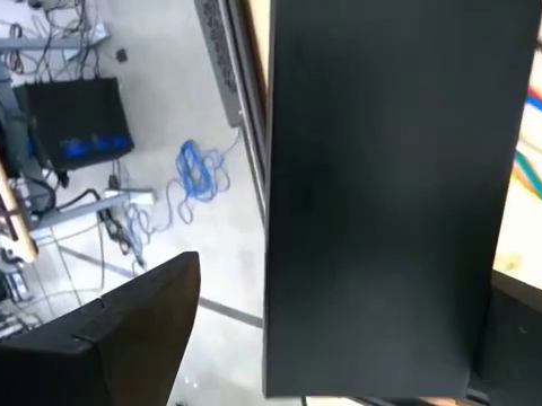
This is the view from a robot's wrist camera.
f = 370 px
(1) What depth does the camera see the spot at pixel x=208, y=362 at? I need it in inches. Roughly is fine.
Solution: Looks like 104 inches.
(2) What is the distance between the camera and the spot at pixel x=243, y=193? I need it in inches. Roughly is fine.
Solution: Around 71 inches.
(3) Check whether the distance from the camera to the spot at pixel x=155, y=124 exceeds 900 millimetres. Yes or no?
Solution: yes
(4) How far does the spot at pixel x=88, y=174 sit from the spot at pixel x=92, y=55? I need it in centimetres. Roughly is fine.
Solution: Close to 97 centimetres.
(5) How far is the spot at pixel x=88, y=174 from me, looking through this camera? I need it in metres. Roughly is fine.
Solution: The depth is 2.96 metres.
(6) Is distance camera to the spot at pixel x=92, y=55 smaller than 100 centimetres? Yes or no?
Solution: no
